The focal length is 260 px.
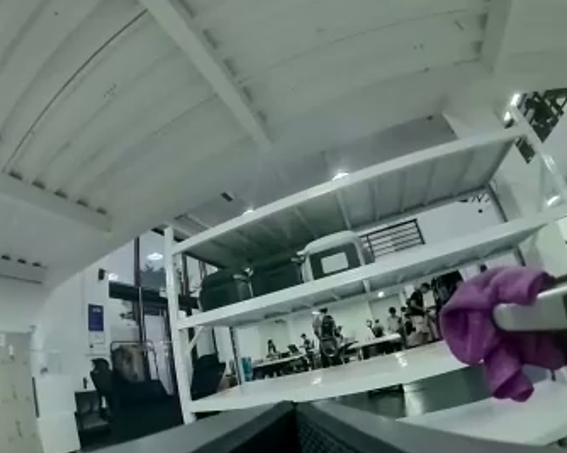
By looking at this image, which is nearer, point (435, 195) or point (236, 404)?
point (236, 404)

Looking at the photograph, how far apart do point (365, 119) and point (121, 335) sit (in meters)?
4.91

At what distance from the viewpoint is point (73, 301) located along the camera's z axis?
328.2 cm

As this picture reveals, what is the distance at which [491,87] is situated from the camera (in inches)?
67.71

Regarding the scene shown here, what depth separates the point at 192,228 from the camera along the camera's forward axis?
265.94 inches

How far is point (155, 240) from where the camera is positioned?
6.04m

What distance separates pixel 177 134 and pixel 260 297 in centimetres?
155.7

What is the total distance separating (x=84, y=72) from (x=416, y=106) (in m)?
2.31

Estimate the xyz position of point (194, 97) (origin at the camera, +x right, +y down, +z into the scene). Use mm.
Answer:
(-615, -925, 1726)

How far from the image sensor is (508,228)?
0.84m

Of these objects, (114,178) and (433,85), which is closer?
(433,85)

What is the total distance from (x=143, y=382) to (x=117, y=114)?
1.95 meters

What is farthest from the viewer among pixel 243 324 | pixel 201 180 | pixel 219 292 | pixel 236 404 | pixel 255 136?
pixel 201 180

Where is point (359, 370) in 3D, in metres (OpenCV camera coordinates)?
(0.354, 0.654, 1.029)

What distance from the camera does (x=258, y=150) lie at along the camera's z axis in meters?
2.14

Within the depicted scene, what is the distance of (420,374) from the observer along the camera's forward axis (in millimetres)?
769

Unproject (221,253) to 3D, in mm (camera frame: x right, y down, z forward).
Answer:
(-395, 167, 1603)

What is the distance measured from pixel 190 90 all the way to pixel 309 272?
4.807 ft

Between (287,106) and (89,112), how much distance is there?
1.44m

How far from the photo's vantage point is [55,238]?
253.4cm

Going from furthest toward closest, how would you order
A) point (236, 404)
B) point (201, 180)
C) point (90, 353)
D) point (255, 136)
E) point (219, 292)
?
1. point (90, 353)
2. point (201, 180)
3. point (255, 136)
4. point (219, 292)
5. point (236, 404)

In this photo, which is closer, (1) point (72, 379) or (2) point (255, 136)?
(2) point (255, 136)

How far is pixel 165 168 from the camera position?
7.331ft
